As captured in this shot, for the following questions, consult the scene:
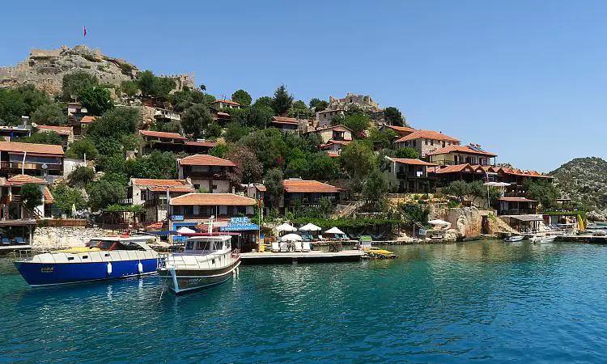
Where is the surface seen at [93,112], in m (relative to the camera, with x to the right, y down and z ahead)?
(-42.61, -14.04, 78.25)

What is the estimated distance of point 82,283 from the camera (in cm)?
2856

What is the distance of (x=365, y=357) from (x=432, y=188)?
182 ft

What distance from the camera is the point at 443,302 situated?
23.4m

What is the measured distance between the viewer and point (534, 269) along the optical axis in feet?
111

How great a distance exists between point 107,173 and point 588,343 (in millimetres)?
57853

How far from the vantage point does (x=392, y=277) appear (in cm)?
3028

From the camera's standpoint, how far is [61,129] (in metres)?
67.2

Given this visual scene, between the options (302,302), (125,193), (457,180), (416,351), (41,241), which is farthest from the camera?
(457,180)

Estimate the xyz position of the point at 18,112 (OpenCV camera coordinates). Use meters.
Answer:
(-54.74, -13.43, 74.00)

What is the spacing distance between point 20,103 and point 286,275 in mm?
72371

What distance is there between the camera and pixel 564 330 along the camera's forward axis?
18812 millimetres

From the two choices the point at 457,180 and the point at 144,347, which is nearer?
the point at 144,347

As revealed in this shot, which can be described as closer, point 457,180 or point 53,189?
point 53,189

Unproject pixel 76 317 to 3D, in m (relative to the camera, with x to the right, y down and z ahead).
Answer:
(-12.11, 7.23, 20.58)

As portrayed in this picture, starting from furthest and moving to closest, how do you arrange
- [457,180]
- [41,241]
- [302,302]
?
[457,180] → [41,241] → [302,302]

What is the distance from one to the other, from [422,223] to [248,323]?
133ft

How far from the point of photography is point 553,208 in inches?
2808

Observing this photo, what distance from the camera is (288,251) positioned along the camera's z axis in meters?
39.1

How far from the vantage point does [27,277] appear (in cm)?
2652

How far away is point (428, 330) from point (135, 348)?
13403 millimetres

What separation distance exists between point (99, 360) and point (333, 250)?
28.8m

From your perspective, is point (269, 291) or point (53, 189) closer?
point (269, 291)
